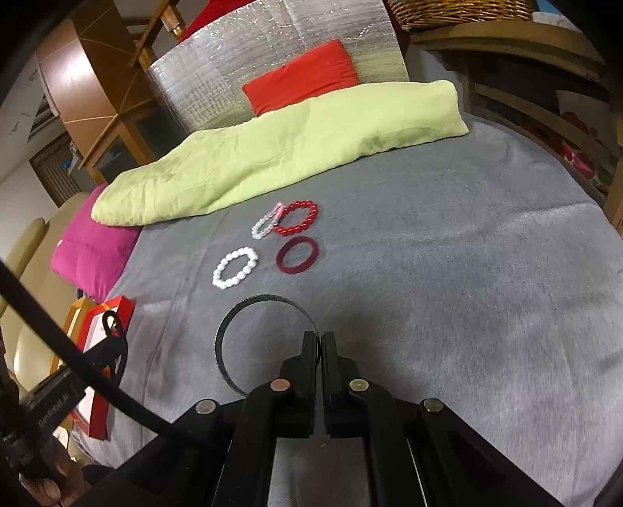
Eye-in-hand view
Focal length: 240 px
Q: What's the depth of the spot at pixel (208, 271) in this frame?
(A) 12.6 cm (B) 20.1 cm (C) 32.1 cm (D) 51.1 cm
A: C
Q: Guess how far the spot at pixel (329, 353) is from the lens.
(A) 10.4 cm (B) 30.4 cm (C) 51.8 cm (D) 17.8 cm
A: A
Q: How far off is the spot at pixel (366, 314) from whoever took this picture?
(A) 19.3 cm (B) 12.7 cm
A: A
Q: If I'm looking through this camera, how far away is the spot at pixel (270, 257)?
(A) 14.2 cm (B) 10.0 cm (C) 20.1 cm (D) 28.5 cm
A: D
